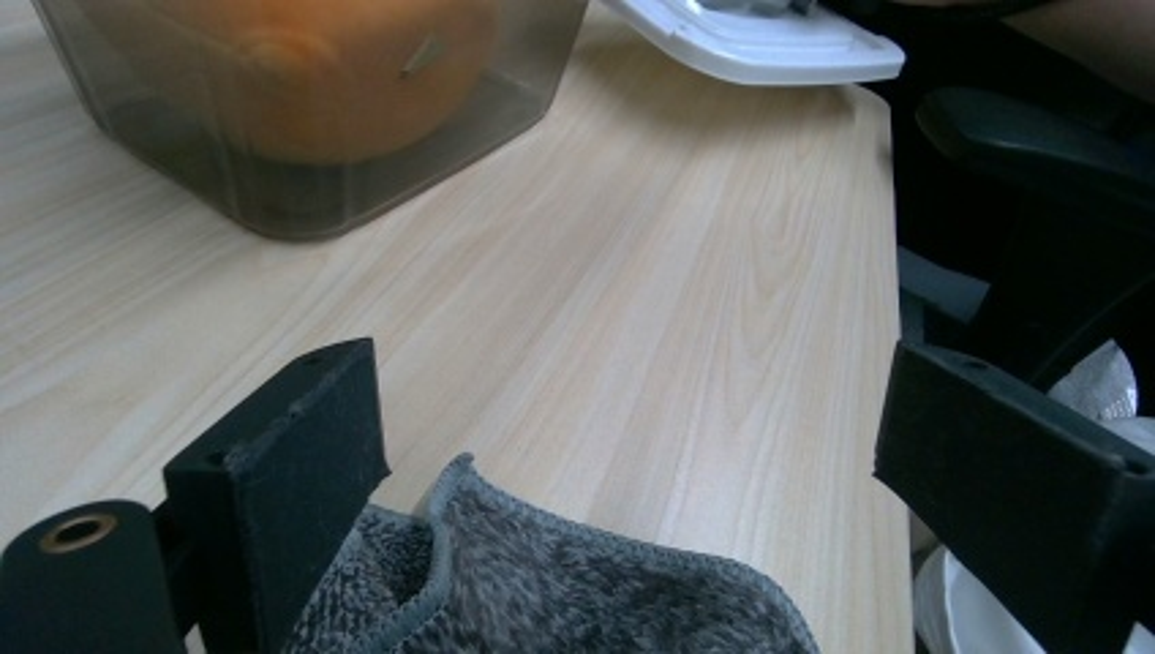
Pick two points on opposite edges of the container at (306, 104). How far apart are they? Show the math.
Actual size ≈ 19.0 cm
Edge pixels: (96, 119), (535, 119)
Size in the image = 535 - 96 = 439 px
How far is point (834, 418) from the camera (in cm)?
23.5
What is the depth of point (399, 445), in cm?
18.0
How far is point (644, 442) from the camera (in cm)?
20.4
